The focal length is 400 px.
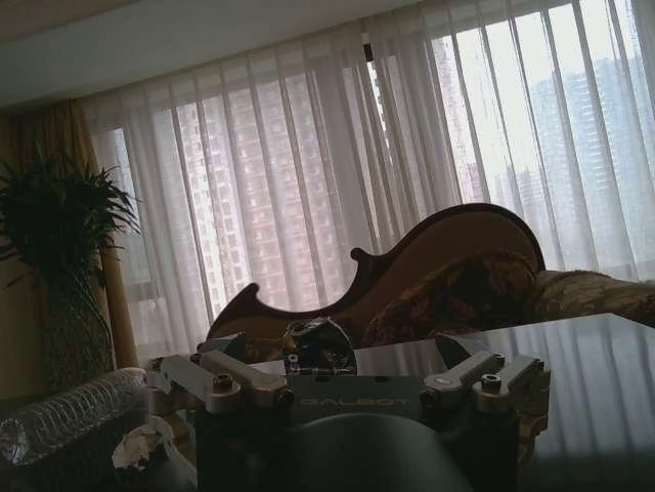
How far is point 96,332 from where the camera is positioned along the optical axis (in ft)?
6.65

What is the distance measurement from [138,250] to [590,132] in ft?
9.63

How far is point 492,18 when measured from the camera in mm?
2384

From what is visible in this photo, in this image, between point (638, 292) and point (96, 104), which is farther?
point (96, 104)

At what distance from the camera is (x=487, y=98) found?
2390 millimetres

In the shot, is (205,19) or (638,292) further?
(205,19)

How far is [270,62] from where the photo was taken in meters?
2.57

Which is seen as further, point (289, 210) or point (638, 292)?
point (289, 210)

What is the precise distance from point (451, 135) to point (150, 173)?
1.99m

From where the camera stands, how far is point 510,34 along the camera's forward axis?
2366 mm

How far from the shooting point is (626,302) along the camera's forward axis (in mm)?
980

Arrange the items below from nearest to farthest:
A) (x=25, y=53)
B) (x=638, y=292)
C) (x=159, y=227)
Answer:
(x=638, y=292)
(x=25, y=53)
(x=159, y=227)

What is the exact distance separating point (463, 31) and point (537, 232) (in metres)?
1.29

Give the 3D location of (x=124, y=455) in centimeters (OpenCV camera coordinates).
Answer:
(-19.3, 20.2, 38.4)

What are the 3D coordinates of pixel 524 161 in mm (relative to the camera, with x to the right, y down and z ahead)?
(1191, -510, 2351)

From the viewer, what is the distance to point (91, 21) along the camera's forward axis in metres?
1.82

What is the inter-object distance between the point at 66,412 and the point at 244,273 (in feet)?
6.97

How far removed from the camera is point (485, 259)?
1.55 m

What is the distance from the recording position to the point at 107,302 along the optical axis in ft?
8.65

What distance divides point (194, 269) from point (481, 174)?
191.6 cm

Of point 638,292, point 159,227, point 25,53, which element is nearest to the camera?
point 638,292

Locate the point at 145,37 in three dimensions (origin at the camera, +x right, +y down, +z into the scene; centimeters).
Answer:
(-91.4, -108.4, 204.5)

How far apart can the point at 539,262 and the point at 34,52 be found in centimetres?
262.0
